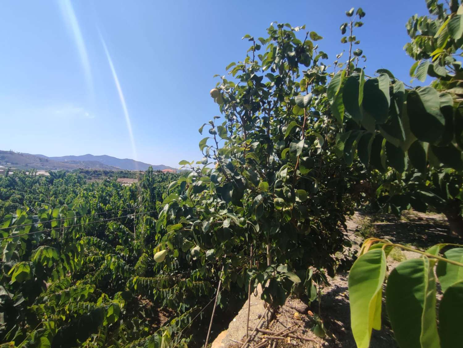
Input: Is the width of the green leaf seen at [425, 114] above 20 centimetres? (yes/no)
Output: No.
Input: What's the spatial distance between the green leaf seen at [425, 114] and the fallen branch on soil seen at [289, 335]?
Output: Roughly 154.8 centimetres.
